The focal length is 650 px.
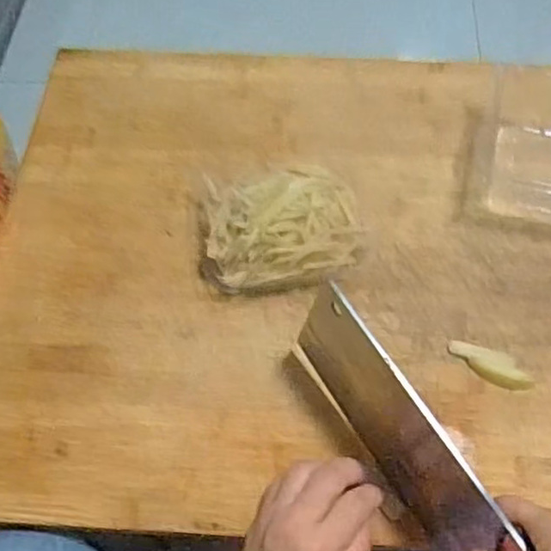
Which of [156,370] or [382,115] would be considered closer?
[156,370]

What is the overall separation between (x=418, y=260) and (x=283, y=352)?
0.457ft

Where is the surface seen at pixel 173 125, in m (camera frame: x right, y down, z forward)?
(-0.095, -0.139, 0.611)

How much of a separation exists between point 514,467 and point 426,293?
146 millimetres

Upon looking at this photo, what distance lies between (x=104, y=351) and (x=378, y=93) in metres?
0.35

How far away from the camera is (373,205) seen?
562 millimetres

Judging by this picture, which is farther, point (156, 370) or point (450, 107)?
point (450, 107)

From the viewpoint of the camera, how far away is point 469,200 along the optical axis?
56.5cm

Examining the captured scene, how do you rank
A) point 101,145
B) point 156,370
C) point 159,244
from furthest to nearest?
point 101,145, point 159,244, point 156,370

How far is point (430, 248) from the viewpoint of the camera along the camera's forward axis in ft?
1.78

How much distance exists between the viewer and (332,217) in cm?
51.3

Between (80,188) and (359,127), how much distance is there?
25.9 centimetres

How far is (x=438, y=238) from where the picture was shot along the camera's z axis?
21.58 inches

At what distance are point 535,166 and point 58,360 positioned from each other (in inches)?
17.38

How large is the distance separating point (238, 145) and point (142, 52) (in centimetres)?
15.2

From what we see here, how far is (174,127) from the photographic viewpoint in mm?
610

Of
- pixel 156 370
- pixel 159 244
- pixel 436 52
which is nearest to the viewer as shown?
pixel 156 370

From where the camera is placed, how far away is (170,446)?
470 mm

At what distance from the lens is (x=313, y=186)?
1.679 ft

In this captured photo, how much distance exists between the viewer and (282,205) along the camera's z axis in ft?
1.64

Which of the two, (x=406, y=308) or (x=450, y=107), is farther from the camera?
(x=450, y=107)

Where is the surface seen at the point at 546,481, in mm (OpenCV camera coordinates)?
(189, 144, 451)

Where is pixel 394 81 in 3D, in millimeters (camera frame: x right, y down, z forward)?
(115, -188, 631)
